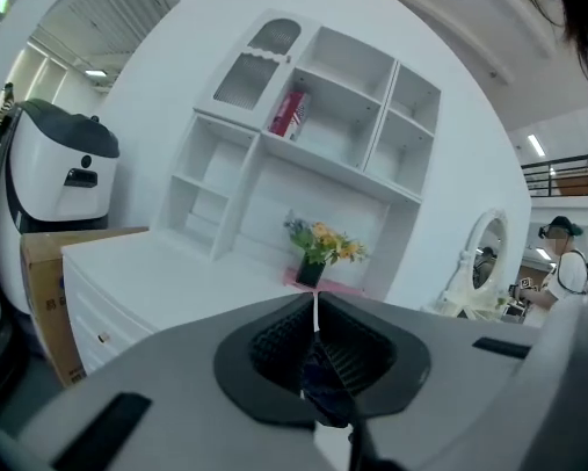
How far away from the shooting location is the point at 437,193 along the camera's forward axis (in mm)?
848

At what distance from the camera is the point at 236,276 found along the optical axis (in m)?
0.616

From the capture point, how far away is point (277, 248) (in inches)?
34.36

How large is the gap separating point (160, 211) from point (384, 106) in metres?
1.008

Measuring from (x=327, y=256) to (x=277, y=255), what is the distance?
0.308 m

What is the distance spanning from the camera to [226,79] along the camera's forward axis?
0.516 m

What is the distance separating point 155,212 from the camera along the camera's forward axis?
0.602 metres

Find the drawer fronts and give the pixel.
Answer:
(101, 317)

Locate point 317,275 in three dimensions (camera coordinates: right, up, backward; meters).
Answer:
(0.094, -0.167, -0.720)

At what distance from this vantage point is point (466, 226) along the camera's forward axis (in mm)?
900

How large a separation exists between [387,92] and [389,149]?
0.332 metres

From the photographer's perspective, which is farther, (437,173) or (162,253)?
(437,173)

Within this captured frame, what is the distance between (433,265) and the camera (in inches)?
36.77

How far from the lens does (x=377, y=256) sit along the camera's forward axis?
2.736 ft

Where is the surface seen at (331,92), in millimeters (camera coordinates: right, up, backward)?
(152, 618, -595)

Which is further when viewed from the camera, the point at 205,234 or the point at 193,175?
the point at 205,234

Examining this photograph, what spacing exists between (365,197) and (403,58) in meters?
1.057

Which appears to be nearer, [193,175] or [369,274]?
[193,175]
